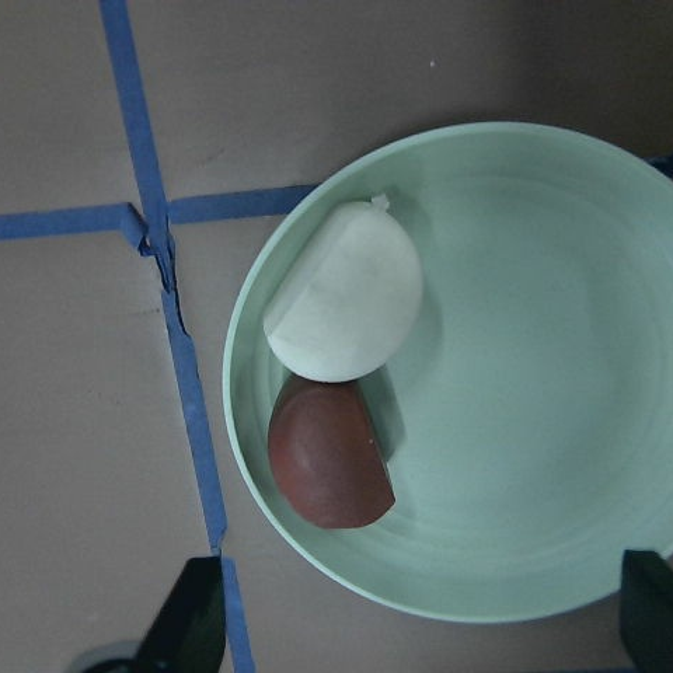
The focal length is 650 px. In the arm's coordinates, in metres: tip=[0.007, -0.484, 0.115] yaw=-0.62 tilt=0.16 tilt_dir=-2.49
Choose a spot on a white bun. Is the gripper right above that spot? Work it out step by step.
White bun: pixel (344, 302)
Where the gripper would land: (411, 403)
Error right in the image ≈ -0.023 m
Error up in the image ≈ 0.053 m
Image right, in the arm's axes = (cos(yaw), sin(yaw)) = (cos(-0.62), sin(-0.62)) = (0.814, -0.581)
Image up, in the arm's axes = (-sin(yaw), cos(yaw)) = (0.581, 0.814)
Move = error right × image right + error up × image up = -0.023 × (0.814, -0.581) + 0.053 × (0.581, 0.814) = (0.012, 0.057) m
Target = tip + move = (0.007, -0.484) + (0.012, 0.057) = (0.019, -0.427) m
Distance to move = √(0.012² + 0.057²) = 0.058 m
Lined up (within 0.02 m)? 0.058 ≥ 0.02, so no
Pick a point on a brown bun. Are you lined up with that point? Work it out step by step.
Brown bun: pixel (328, 456)
Where the gripper would land: (411, 403)
Error right in the image ≈ -0.031 m
Error up in the image ≈ -0.005 m
Image right, in the arm's axes = (cos(yaw), sin(yaw)) = (cos(-0.62), sin(-0.62)) = (0.814, -0.581)
Image up, in the arm's axes = (-sin(yaw), cos(yaw)) = (0.581, 0.814)
Move = error right × image right + error up × image up = -0.031 × (0.814, -0.581) + (-0.005) × (0.581, 0.814) = (-0.028, 0.014) m
Target = tip + move = (0.007, -0.484) + (-0.028, 0.014) = (-0.021, -0.470) m
Distance to move = √((-0.028)² + 0.014²) = 0.031 m
Lined up (within 0.02 m)? 0.031 ≥ 0.02, so no
